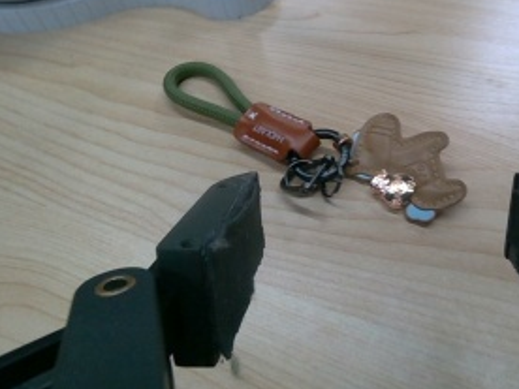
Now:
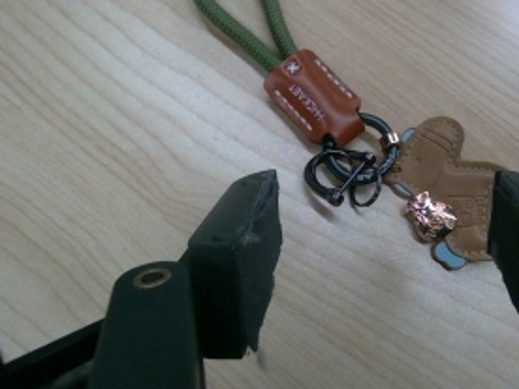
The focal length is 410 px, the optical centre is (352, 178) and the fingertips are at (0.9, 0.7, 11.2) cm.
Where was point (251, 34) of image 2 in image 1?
[215, 106]
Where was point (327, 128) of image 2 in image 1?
[289, 146]
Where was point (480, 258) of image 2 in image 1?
[445, 205]
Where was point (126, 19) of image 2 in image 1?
[121, 126]
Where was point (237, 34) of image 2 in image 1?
[205, 108]
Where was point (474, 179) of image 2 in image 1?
[419, 148]
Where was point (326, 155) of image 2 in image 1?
[293, 167]
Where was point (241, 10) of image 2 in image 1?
[208, 96]
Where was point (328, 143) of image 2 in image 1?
[292, 159]
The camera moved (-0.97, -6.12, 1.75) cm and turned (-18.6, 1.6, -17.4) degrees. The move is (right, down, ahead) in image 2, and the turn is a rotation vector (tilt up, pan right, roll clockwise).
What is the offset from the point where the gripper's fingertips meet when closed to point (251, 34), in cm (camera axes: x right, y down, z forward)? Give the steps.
Same point in image 1: (215, 106)
Lens distortion: small
Without the rotation = (215, 106) rotated by (18.6, -1.6, 17.4) degrees = (236, -93)
Parallax in y = -93 - 34 = -127 px
Pixels from centre = -93 - 178 = -271 px
Depth = (focal length * move down - pixels from centre * move ahead) / parallax = (410 * (-6.12) - (-271) * 1.75) / (-127) = (-2509.2 - (-474.25)) / (-127) = -2034.95 / (-127) = 16.0 cm
Right of the camera = (x - centre x) * depth / focal length = (251 - 352) * 16.0 / 410 = -3.9 cm
Down from the camera = (y - centre y) * depth / focal length = (34 - 178) * 16.0 / 410 = -5.6 cm
Offset = (right, down, depth) - fingertips = (-3.9, -5.6, 16.0) - (0.9, 0.7, 11.2) = (-4.8, -6.3, 4.8) cm
Between the fingers? no
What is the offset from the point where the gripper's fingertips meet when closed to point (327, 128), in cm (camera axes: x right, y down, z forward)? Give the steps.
Same point in image 1: (289, 146)
Lens distortion: small
Without the rotation = (289, 146) rotated by (18.6, -1.6, 17.4) degrees = (306, -17)
Parallax in y = -17 - 128 = -145 px
Pixels from centre = -17 - 178 = -195 px
Depth = (focal length * move down - pixels from centre * move ahead) / parallax = (410 * (-6.12) - (-195) * 1.75) / (-145) = (-2509.2 - (-341.25)) / (-145) = -2167.95 / (-145) = 15.0 cm
Right of the camera = (x - centre x) * depth / focal length = (327 - 352) * 15.0 / 410 = -0.9 cm
Down from the camera = (y - centre y) * depth / focal length = (128 - 178) * 15.0 / 410 = -1.8 cm
Offset = (right, down, depth) - fingertips = (-0.9, -1.8, 15.0) - (0.9, 0.7, 11.2) = (-1.8, -2.5, 3.8) cm
Between the fingers? no
